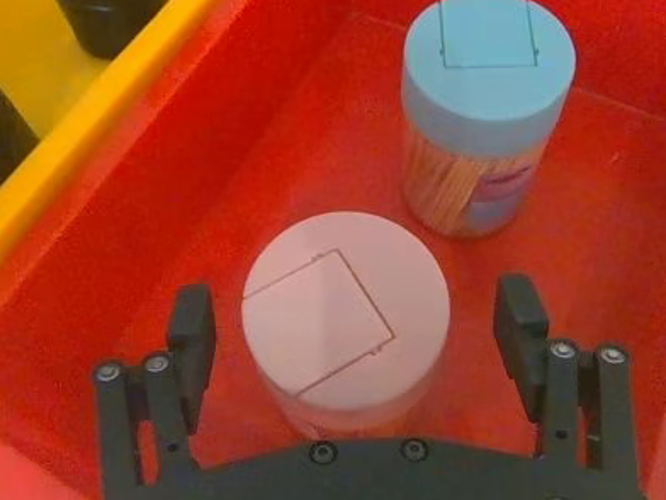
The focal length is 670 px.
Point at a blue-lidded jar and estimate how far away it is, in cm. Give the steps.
Position in the image: (488, 56)
Opposite edges: (406, 113), (559, 113)
Apparent size = 559 − 406 = 153 px
True size ≈ 4.4 cm
Distance = focal length × true size ÷ apparent size = 670 × 4.4 ÷ 153 = 19.3 cm
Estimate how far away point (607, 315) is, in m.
0.236
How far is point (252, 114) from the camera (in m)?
0.266
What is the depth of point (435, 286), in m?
0.155
